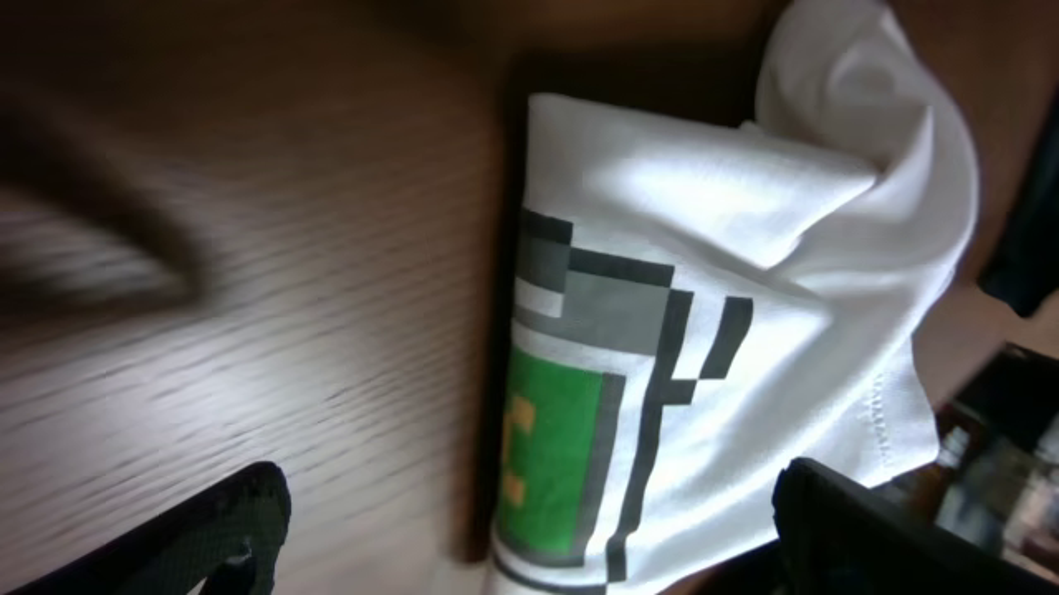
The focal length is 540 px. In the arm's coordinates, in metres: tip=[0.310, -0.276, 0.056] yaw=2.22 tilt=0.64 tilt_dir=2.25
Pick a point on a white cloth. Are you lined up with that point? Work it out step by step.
White cloth: pixel (803, 214)
Where the gripper would land if it went straight down: (384, 342)
Error right in the image ~ 0.097 m
Error up in the image ~ 0.032 m
Image right, in the arm's axes = (cos(yaw), sin(yaw)) = (cos(2.22), sin(2.22)) = (-0.605, 0.797)
Image up, in the arm's axes = (-sin(yaw), cos(yaw)) = (-0.797, -0.605)
Move = error right * image right + error up * image up = 0.097 * (-0.605, 0.797) + 0.032 * (-0.797, -0.605) = (-0.084, 0.058) m
New position = tip + move = (0.310, -0.276) + (-0.084, 0.058) = (0.226, -0.218) m
Length of the move = sqrt((-0.084)**2 + 0.058**2) = 0.102 m
Lined up (within 0.02 m)? 0.102 >= 0.02, so no
